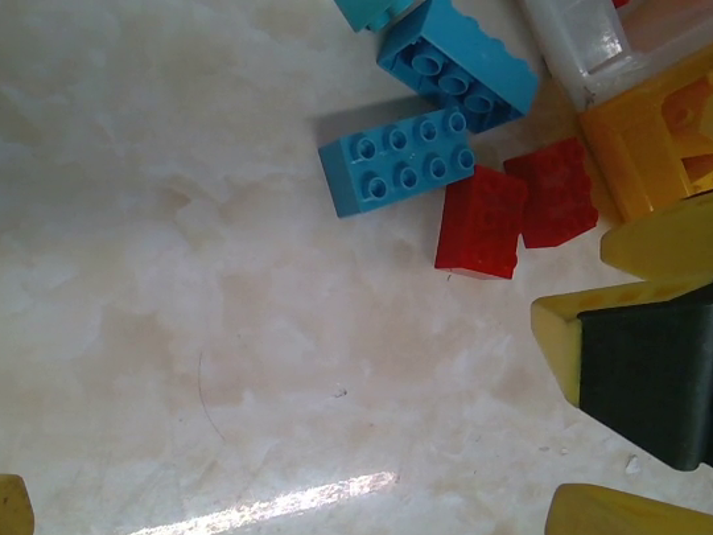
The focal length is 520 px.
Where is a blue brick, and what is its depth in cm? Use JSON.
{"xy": [436, 50], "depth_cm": 21.3}
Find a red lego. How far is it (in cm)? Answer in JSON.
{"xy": [483, 205], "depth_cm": 23.8}
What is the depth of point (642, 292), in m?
0.161
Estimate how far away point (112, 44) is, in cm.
18.9
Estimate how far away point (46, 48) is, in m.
0.180
